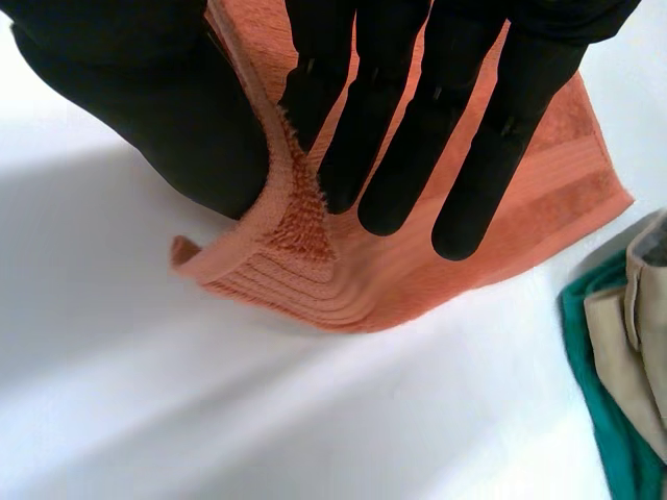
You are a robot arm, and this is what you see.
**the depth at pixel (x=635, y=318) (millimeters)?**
254 millimetres.

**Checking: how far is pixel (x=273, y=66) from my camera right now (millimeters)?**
217 millimetres.

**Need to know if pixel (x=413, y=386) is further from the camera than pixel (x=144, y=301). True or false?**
True.

